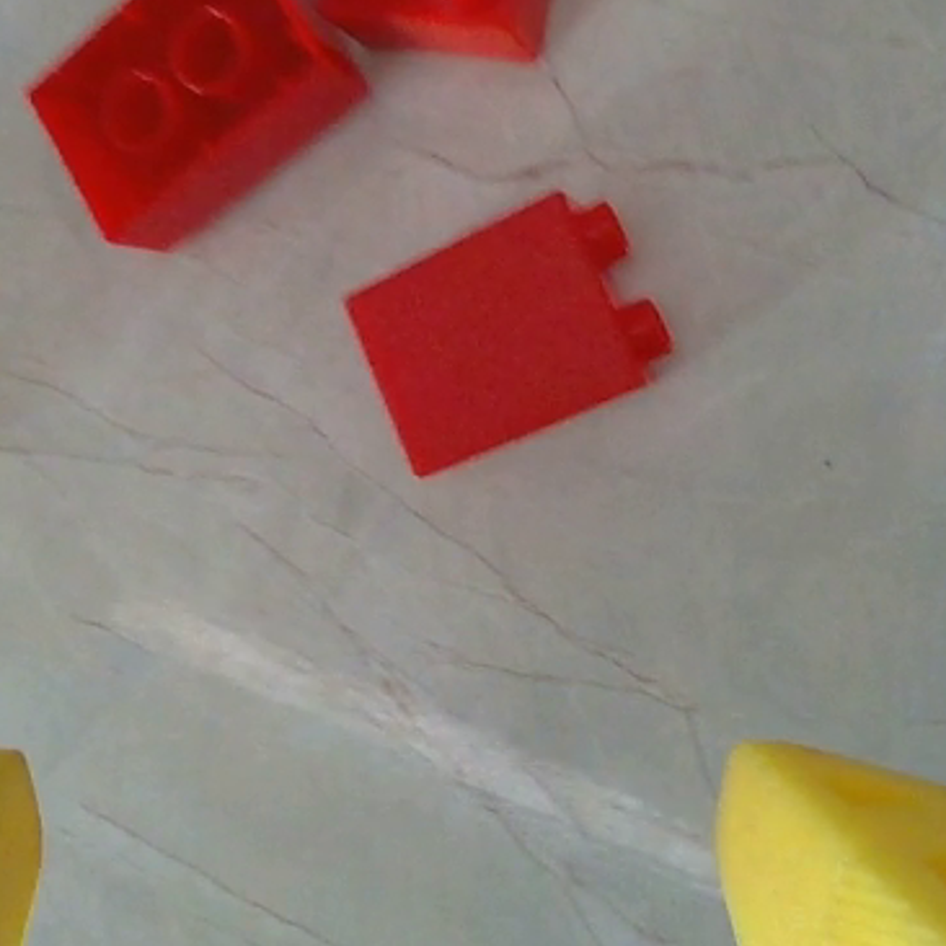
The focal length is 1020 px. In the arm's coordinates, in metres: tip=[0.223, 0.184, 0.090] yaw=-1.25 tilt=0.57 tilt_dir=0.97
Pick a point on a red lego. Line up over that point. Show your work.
Red lego: at (218, 71)
Spot straight below the gripper: (547, 619)
Gap right in the image ≈ -0.047 m
Gap up in the image ≈ 0.089 m
Image right, in the arm's axes = (cos(yaw), sin(yaw)) = (cos(-1.25), sin(-1.25)) = (0.315, -0.949)
Image up, in the arm's axes = (-sin(yaw), cos(yaw)) = (0.949, 0.315)
Move = gap right × image right + gap up × image up = -0.047 × (0.315, -0.949) + 0.089 × (0.949, 0.315) = (0.070, 0.073) m
New position = tip + move = (0.223, 0.184) + (0.070, 0.073) = (0.293, 0.257) m
Distance to move = √(0.070² + 0.073²) = 0.101 m
Lined up already (within 0.02 m)? 0.101 ≥ 0.02, so no
